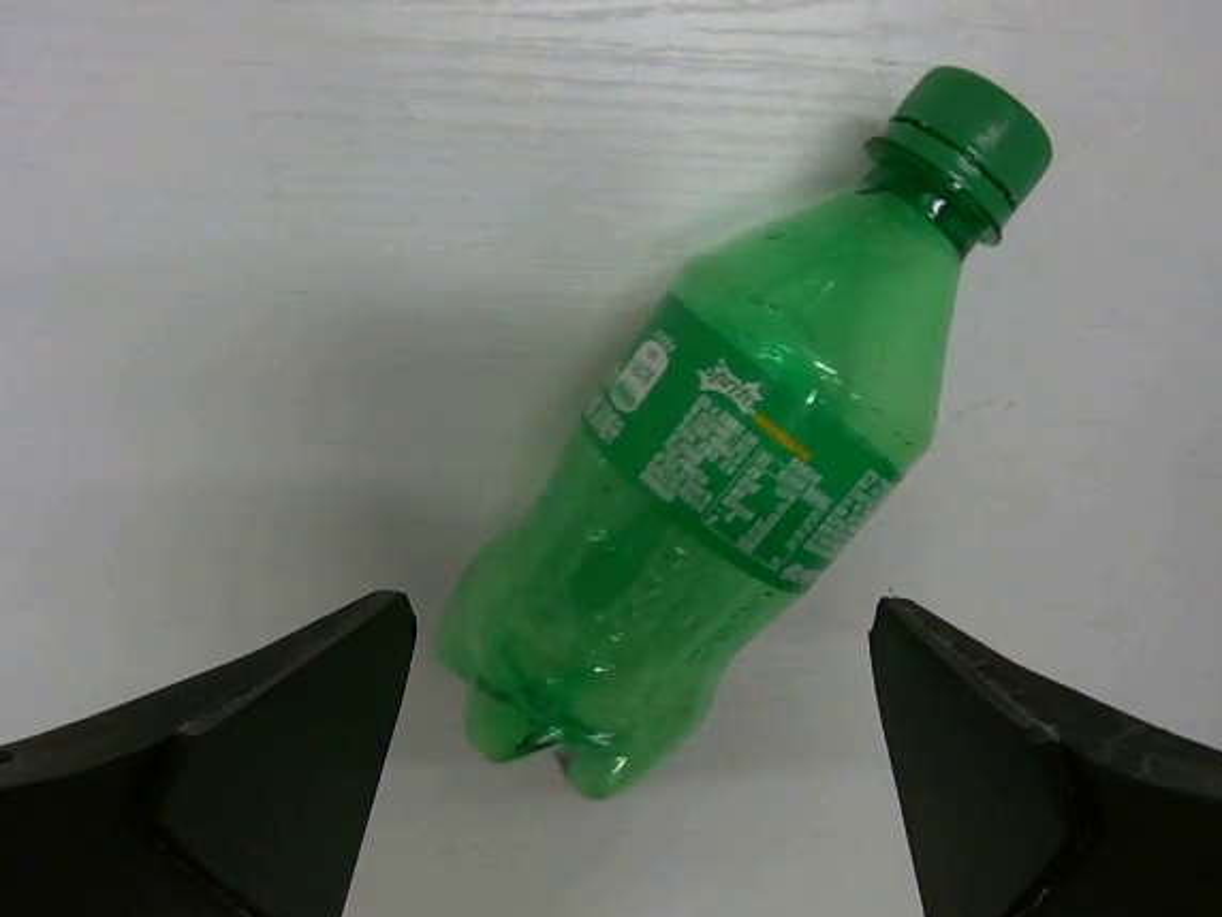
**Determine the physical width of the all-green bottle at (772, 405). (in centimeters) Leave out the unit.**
5.4

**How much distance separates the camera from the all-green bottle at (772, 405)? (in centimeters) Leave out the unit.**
14.3

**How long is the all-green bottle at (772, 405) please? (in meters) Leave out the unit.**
0.159

